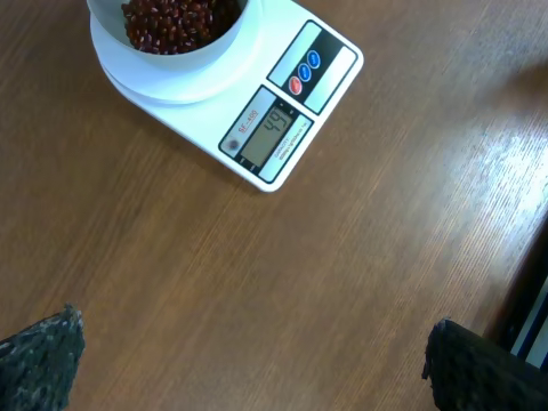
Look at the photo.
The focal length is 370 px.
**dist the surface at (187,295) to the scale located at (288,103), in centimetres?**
18.5 cm

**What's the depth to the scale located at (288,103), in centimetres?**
31.9 cm

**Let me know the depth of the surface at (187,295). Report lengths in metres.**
0.314 m

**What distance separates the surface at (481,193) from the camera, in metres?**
0.335 m

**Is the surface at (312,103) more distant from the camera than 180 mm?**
Yep

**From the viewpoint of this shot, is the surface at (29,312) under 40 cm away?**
Yep

